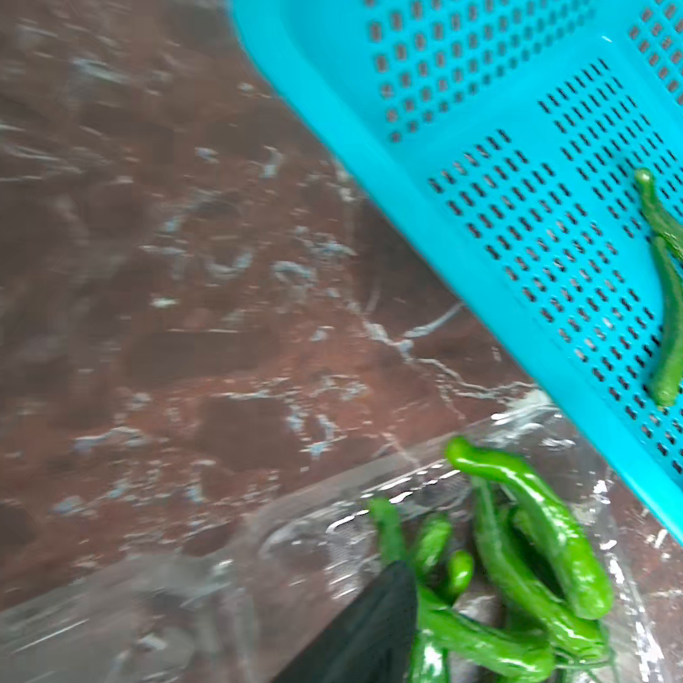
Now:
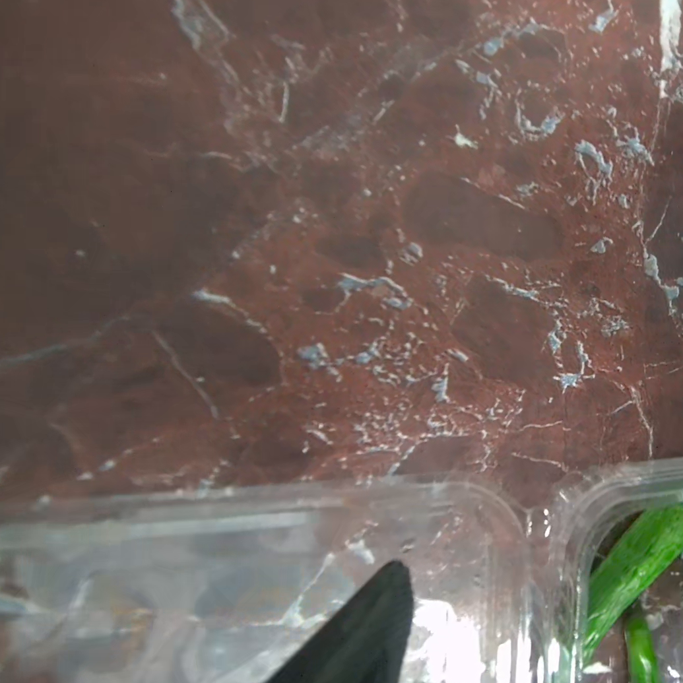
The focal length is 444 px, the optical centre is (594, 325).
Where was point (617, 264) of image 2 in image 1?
[341, 343]
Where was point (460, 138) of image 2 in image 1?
[160, 302]
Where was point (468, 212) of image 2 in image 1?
[183, 353]
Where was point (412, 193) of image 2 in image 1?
[127, 357]
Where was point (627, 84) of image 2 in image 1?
[309, 204]
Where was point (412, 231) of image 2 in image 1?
[135, 385]
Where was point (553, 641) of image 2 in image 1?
hidden
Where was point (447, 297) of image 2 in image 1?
[181, 422]
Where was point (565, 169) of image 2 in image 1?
[268, 288]
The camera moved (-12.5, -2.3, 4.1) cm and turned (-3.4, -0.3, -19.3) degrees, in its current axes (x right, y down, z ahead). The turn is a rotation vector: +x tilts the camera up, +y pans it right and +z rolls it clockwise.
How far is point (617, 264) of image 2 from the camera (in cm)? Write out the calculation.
Same point in image 1: (341, 343)
Lens distortion: small
Corrected for the turn = (341, 343) rotated by (3.4, 0.3, 19.3) degrees = (355, 233)
Disparity in x = 355 - 617 = -262 px
Pixels from centre = 355 - 594 = -239 px
Depth = (focal length * move right - pixels from centre * move ahead) / disparity = (444 * (-12.5) - (-239) * 4.1) / (-262) = (-5550 - (-979.9)) / (-262) = -4570.1 / (-262) = 17.4 cm
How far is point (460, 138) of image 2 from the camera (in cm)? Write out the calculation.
Same point in image 1: (160, 302)
Lens distortion: small, but non-square pixels can throw off triangulation
Estimated depth ≈ 14.7 cm
